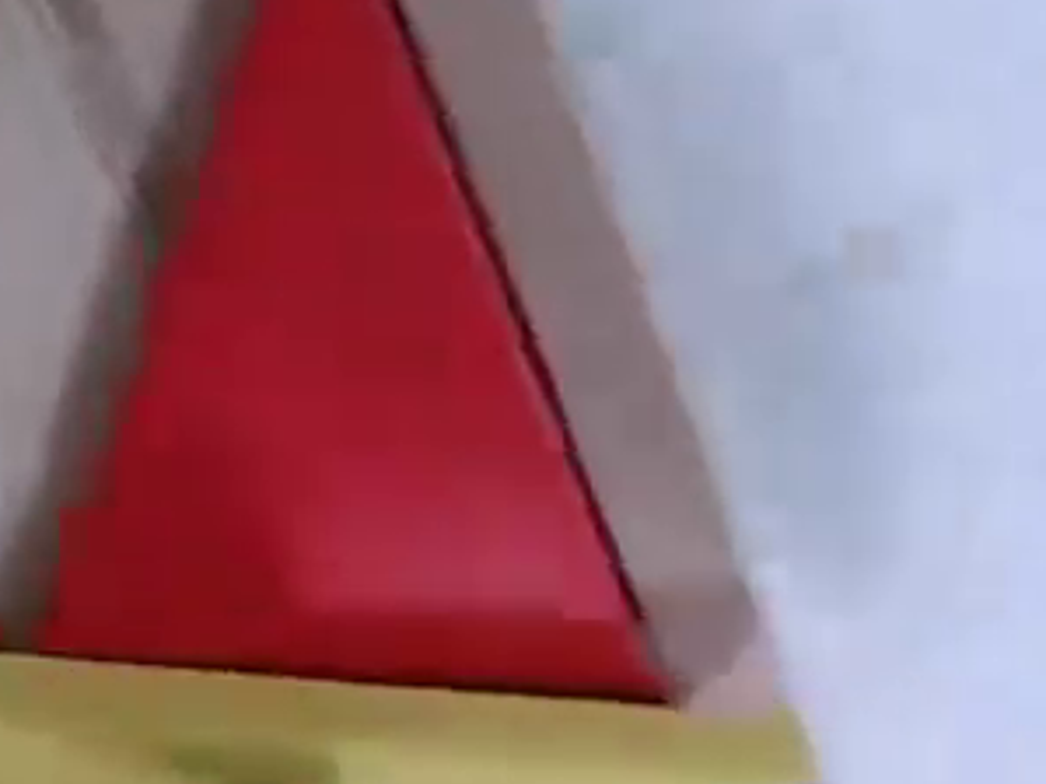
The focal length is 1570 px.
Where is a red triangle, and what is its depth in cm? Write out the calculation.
Pixel: (337, 488)
Opposite edges: (347, 676), (402, 31)
Apparent size = √((402 - 347)² + (676 - 31)²) = 647 px
Actual size ≈ 5.6 cm
Depth = focal length · actual size / apparent size = 1570 · 5.6 / 647 = 13.6 cm
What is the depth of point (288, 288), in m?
0.129
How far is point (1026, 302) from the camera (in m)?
0.133
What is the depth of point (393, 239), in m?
0.127
